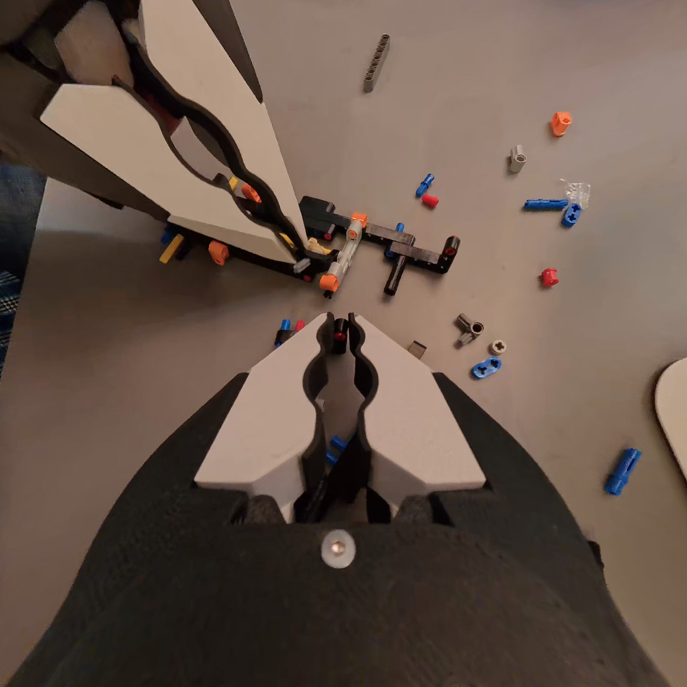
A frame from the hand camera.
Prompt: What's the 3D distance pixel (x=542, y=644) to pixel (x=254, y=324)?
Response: Approximately 0.167 m.

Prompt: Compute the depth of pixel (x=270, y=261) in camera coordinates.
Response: Approximately 0.182 m.

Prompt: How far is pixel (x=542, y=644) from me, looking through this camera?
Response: Approximately 0.040 m.

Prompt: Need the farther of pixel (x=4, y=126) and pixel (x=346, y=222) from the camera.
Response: Pixel (x=346, y=222).

